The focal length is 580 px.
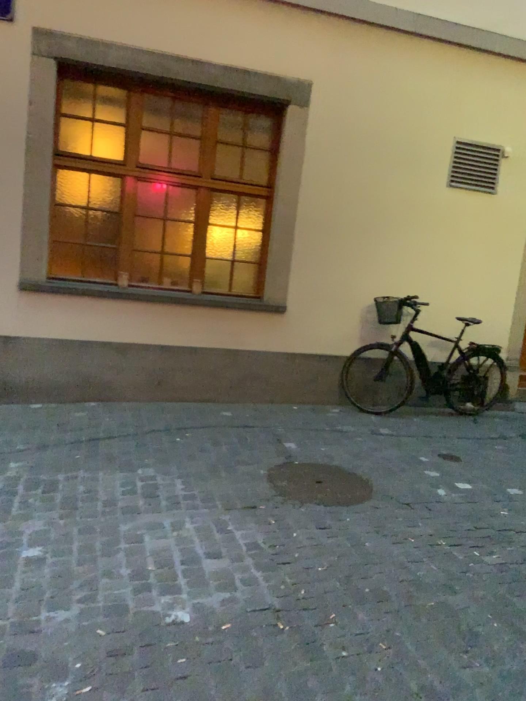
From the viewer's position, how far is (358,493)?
12.3 ft

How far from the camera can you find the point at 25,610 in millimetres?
2270

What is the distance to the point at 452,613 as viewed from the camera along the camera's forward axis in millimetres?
2432

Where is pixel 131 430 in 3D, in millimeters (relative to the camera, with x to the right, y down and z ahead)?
(-1029, 687, 4602)

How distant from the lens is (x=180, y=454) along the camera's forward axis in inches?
165

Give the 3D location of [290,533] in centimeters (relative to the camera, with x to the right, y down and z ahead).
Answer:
(15, 102, 311)

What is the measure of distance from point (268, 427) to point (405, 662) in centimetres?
294

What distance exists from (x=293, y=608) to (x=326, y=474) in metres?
1.70

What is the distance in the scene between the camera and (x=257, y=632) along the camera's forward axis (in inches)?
87.6

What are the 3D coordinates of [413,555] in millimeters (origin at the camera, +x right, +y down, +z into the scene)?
(764, 1074, 2941)

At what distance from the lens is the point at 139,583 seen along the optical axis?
2.52m

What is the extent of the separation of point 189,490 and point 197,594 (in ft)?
3.82

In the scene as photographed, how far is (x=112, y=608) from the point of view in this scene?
2.32 meters

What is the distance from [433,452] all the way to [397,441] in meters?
0.32

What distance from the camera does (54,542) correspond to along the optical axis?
2.83m

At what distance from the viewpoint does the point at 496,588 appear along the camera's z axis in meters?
2.67

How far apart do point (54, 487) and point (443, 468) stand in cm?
275
